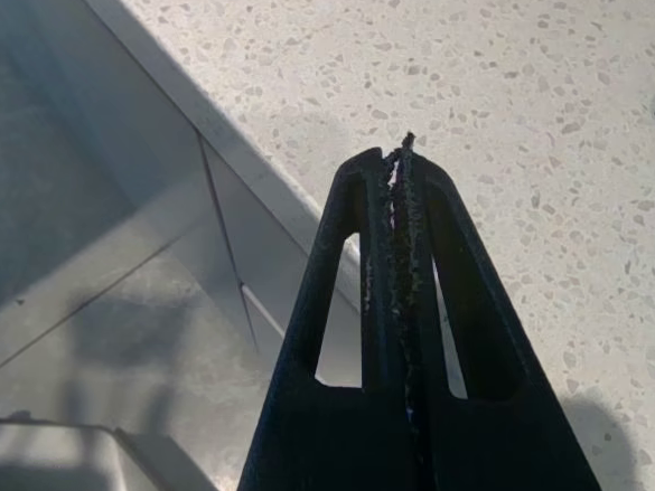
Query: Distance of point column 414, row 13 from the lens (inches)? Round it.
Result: 9
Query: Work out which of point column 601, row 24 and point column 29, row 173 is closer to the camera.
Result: point column 601, row 24
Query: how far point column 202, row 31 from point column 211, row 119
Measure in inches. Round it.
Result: 1
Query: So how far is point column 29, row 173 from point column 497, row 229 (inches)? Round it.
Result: 40
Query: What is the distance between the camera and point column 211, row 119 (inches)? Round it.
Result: 9
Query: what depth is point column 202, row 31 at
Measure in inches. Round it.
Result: 9
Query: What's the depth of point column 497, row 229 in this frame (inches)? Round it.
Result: 8
